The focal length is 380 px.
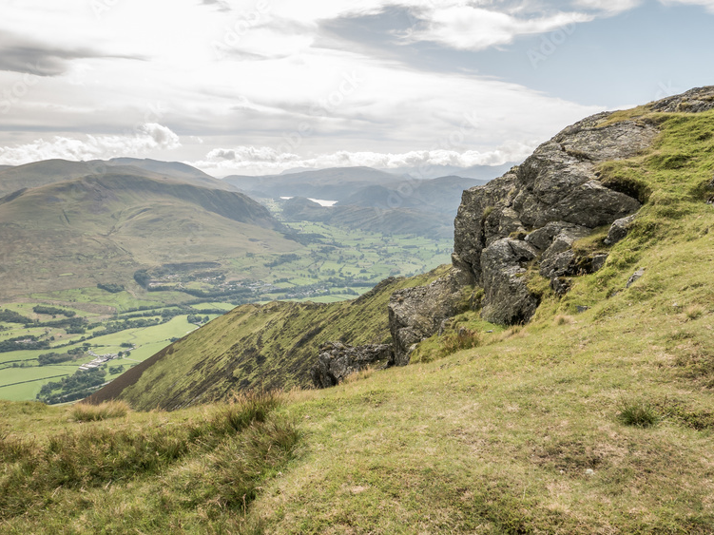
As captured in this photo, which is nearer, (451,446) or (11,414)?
(451,446)

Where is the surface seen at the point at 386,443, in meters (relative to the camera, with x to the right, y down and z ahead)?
(0.86, 5.05, 10.95)

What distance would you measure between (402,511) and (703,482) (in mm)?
6303

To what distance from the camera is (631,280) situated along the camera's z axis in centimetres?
2098

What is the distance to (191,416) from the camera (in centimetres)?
1450

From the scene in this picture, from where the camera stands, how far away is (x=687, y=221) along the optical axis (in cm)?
2350

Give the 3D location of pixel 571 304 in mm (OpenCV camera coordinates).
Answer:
(12719, 2204, 22353)

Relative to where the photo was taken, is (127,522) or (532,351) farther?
(532,351)

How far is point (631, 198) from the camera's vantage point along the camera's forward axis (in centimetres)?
2879

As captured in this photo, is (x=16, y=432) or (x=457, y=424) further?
(x=16, y=432)

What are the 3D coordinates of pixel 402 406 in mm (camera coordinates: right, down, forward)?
(1690, 5078, 13937)

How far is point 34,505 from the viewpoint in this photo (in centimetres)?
1007

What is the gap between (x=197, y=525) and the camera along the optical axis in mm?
8773

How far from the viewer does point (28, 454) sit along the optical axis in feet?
39.2

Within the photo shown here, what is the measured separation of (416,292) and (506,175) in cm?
1894

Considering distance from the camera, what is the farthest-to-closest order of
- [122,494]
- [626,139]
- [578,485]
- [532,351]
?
[626,139] → [532,351] → [122,494] → [578,485]

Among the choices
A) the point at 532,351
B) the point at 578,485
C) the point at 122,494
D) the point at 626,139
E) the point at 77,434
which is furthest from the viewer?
the point at 626,139

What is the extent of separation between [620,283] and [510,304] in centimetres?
829

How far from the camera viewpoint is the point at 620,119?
4326 cm

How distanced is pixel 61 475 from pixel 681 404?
1767 centimetres

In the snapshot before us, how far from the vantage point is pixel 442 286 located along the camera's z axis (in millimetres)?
43704

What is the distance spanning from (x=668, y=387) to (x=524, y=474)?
21.3ft

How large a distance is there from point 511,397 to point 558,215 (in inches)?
956
